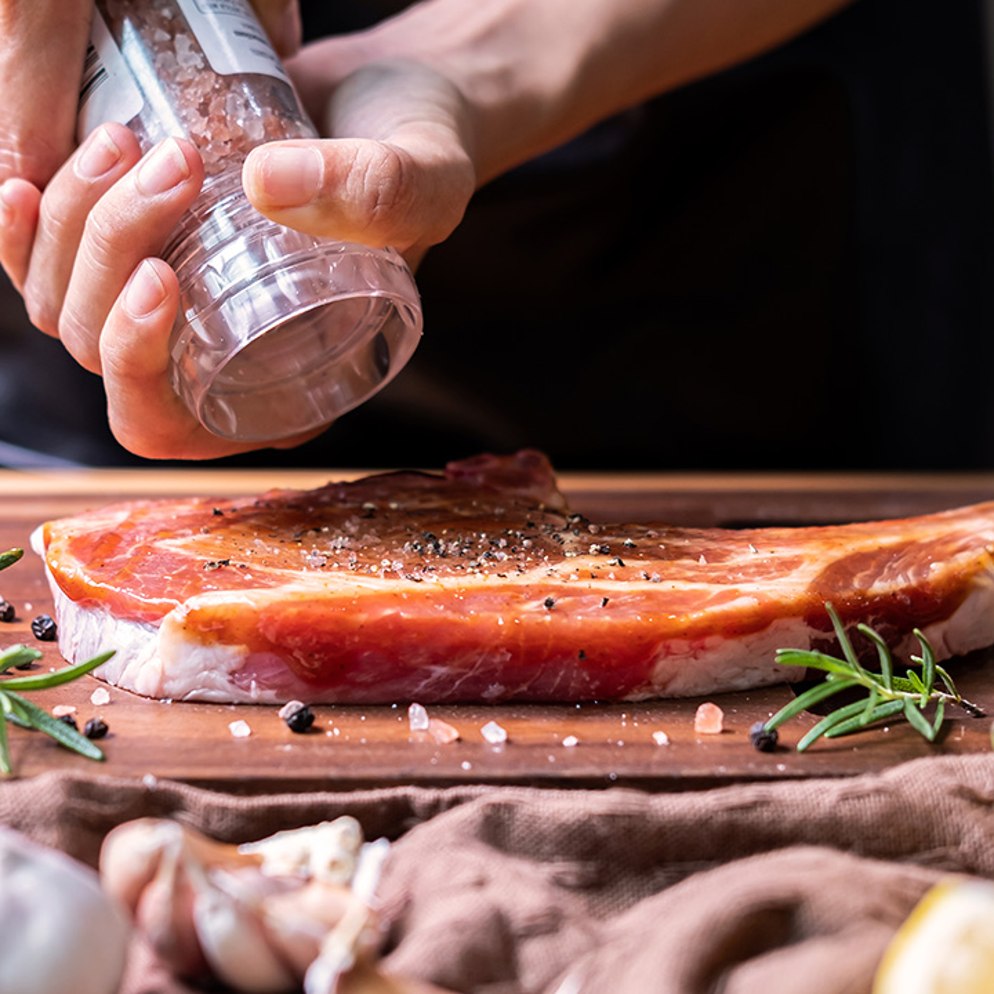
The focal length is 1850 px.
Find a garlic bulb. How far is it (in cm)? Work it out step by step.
Position in the image: (245, 899)
Endpoints: (102, 885), (367, 906)
Size in the image = sqrt((367 - 102)**2 + (906 - 885)**2) = 266 px
Physical size ~ 4.3 cm
Distance from the camera = focal length * physical size / size in the image = 1850 * 4.3 / 266 = 29.9 cm
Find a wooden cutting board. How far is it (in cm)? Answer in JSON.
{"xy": [373, 743], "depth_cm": 38.0}
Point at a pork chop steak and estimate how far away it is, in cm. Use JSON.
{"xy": [494, 592], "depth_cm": 40.4}
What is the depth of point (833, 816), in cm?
34.1
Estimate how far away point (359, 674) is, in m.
0.396
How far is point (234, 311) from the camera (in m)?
0.381
